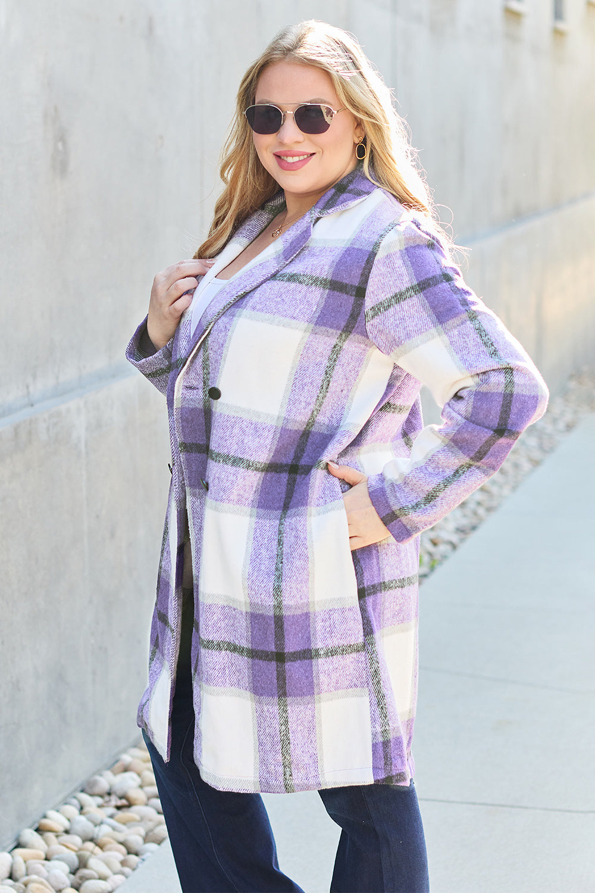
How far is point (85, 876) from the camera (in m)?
2.854
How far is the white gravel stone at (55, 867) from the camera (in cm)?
286.5
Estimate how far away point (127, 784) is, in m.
3.324
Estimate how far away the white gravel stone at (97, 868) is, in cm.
288.3
